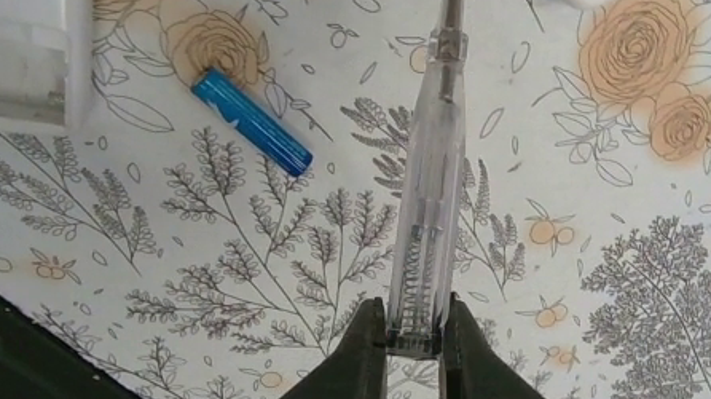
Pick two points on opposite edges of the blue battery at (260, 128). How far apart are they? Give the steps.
True span ≈ 4.2 cm
Edge pixels: (202, 79), (307, 168)
Span in the image = √((307 − 202)² + (168 − 79)²) = 138 px
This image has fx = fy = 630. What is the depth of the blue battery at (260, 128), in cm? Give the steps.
Distance from the camera = focal length × true span ÷ span in the image = 630 × 4.2 ÷ 138 = 19.2 cm
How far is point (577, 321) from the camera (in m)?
0.288
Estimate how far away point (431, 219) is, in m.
0.127
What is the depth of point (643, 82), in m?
0.227
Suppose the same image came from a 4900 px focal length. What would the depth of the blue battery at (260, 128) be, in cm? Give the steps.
Distance from the camera = focal length × true span ÷ span in the image = 4900 × 4.2 ÷ 138 = 149.1 cm
